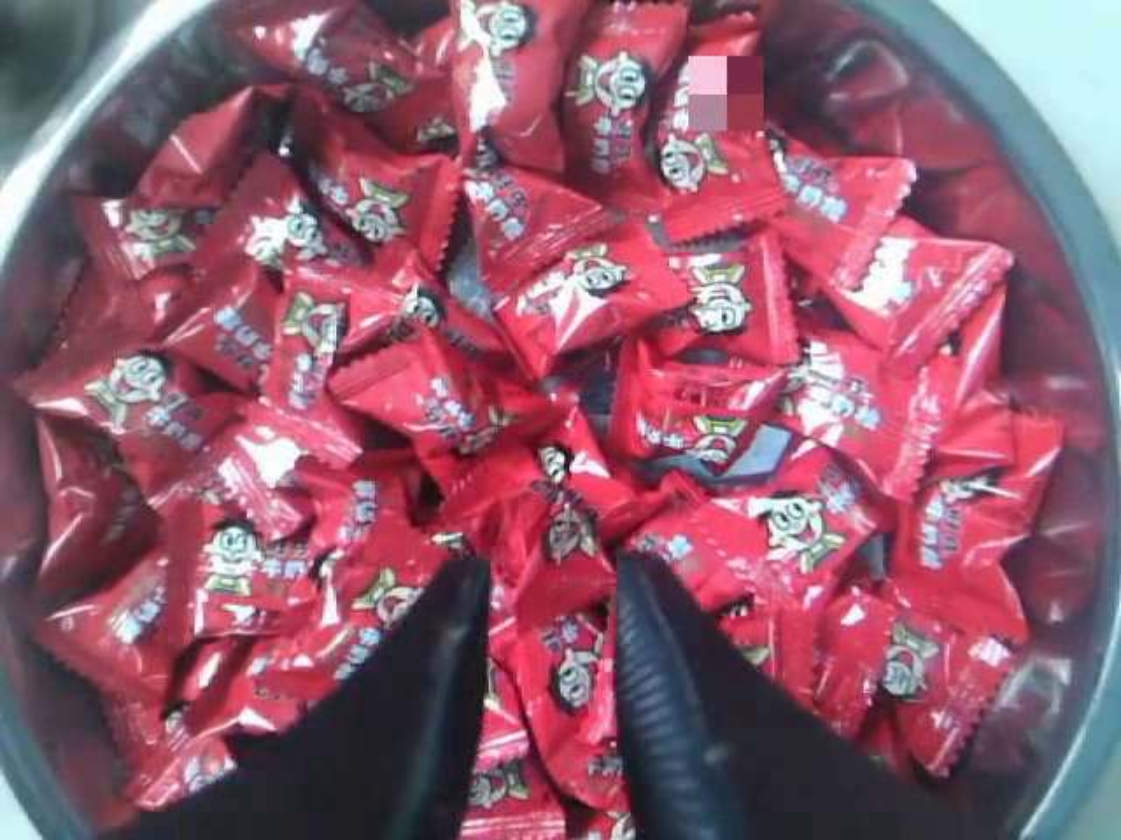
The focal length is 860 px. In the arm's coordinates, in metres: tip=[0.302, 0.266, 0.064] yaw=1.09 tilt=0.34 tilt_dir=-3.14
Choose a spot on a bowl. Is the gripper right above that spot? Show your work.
Bowl: at (881, 74)
Where the gripper would land: (595, 522)
Error right in the image ≈ 0.053 m
Error up in the image ≈ 0.091 m
Image right, in the arm's axes = (cos(yaw), sin(yaw)) = (cos(1.09), sin(1.09)) = (0.462, 0.887)
Image up, in the arm's axes = (-sin(yaw), cos(yaw)) = (-0.887, 0.462)
Move = error right · image right + error up · image up = 0.053 · (0.462, 0.887) + 0.091 · (-0.887, 0.462) = (-0.056, 0.089) m
Target = tip + move = (0.302, 0.266) + (-0.056, 0.089) = (0.246, 0.355) m
Length of the move = √((-0.056)² + 0.089²) = 0.105 m
Lined up (within 0.02 m)? 0.105 ≥ 0.02, so no
